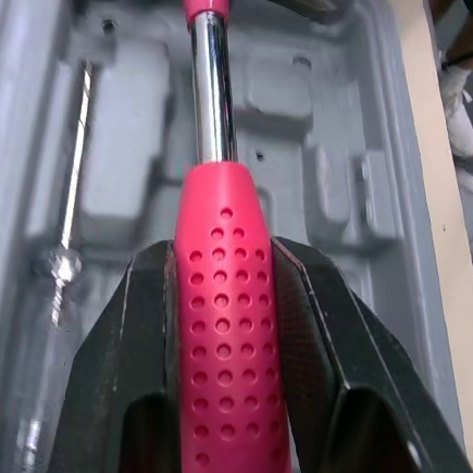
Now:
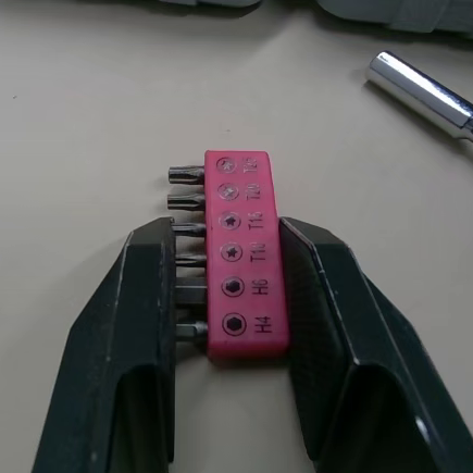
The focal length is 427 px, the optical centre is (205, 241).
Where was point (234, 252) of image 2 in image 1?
moved
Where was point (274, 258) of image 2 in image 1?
moved
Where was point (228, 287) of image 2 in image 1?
moved
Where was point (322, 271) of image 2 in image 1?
on the gripper
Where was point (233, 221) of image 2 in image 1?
moved
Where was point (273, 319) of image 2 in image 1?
moved
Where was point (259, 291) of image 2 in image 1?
moved
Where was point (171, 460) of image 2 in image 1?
on the gripper
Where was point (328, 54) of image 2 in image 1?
out of view
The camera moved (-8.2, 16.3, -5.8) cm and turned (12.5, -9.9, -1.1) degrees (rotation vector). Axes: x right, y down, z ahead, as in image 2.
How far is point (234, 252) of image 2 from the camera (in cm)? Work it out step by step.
In image 1: it moved, so can't triangulate
Depth by eye ≈ 9.0 cm
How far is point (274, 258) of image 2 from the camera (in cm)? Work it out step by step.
In image 1: it moved, so can't triangulate
Depth by eye ≈ 8.9 cm
